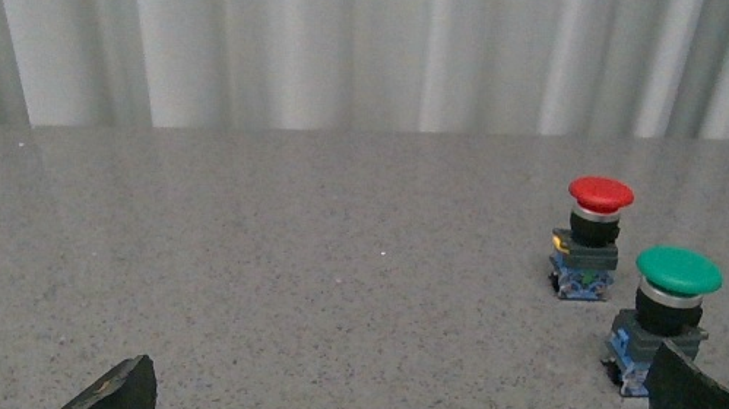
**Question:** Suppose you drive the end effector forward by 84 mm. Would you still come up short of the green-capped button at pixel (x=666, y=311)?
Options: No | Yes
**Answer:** Yes

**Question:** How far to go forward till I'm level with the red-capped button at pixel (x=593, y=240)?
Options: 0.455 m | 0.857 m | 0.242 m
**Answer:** 0.242 m

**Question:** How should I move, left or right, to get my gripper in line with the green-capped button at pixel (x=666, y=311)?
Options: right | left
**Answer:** right

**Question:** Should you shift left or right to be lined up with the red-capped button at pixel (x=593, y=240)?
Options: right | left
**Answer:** right

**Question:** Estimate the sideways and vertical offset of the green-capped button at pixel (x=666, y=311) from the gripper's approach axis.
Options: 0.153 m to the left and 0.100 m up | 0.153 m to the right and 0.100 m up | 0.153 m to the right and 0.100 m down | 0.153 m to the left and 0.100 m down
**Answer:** 0.153 m to the right and 0.100 m down

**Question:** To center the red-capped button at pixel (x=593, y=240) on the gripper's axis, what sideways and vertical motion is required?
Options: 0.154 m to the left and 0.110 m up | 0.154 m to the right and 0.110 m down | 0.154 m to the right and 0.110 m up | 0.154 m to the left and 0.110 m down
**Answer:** 0.154 m to the right and 0.110 m down

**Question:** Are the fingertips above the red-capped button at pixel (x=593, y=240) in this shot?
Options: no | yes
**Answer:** no

